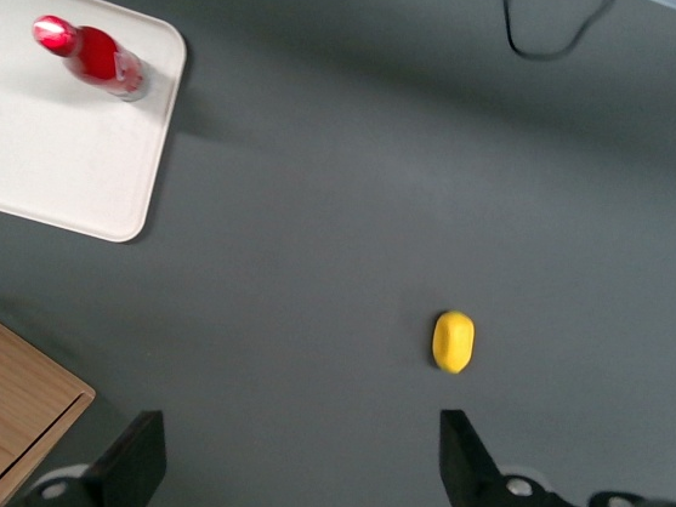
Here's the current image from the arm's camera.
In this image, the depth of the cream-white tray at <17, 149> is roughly 53.9 centimetres.
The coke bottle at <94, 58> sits 41.3 centimetres from the camera.
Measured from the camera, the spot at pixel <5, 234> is 55.4 centimetres away.
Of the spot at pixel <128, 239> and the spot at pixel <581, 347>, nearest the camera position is the spot at pixel <128, 239>.
